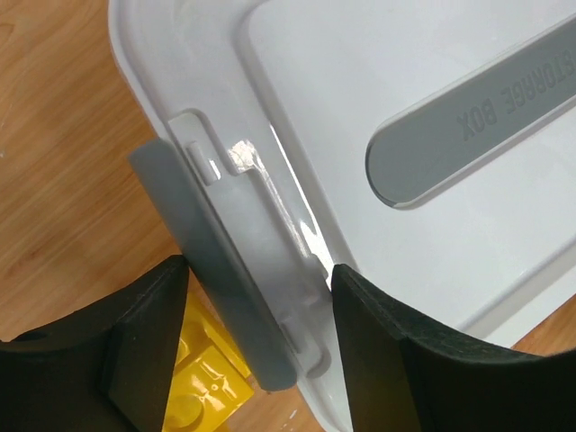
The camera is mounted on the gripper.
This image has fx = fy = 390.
[request] Pick the farther one: the spot at pixel [407, 289] or the spot at pixel [202, 209].
a) the spot at pixel [202, 209]
b) the spot at pixel [407, 289]
[reply] b) the spot at pixel [407, 289]
[request] what depth is the spot at pixel [288, 37] at
a) 21.3 cm
b) 13.5 cm
[reply] b) 13.5 cm
[request] How far away does the spot at pixel [328, 102] sit from the point where this was shot?
a) 21.9 cm
b) 14.2 cm
c) 33.9 cm
d) 52.3 cm
[reply] b) 14.2 cm
